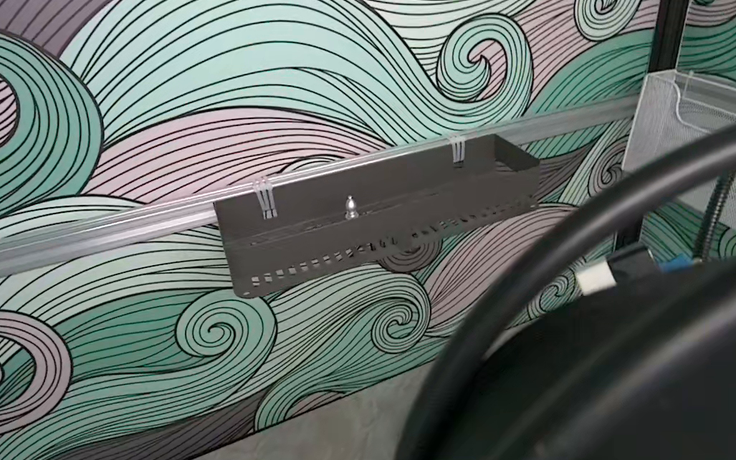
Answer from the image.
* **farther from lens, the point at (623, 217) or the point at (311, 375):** the point at (311, 375)
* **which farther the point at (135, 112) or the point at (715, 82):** the point at (715, 82)
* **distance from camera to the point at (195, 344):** 72.8 cm
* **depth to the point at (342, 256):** 56.3 cm
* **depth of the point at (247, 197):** 61.2 cm
